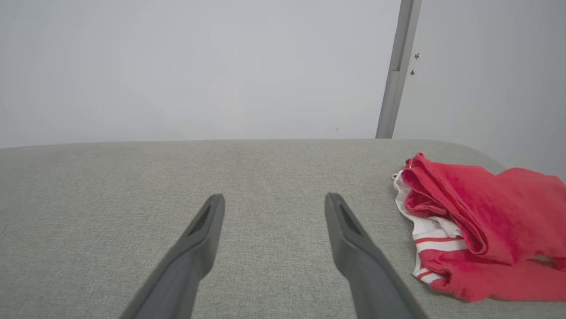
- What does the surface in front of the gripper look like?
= A flat, grey, finely textured surface.
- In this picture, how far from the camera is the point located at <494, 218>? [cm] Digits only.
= 22.1
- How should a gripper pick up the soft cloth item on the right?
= Pinch a raised fold and lift gently.
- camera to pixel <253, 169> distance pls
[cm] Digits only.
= 34.4
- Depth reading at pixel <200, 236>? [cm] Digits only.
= 8.1
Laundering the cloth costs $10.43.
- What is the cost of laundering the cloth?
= $10.43
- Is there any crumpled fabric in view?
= Yes, there is.
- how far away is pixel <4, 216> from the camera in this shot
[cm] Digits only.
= 26.7
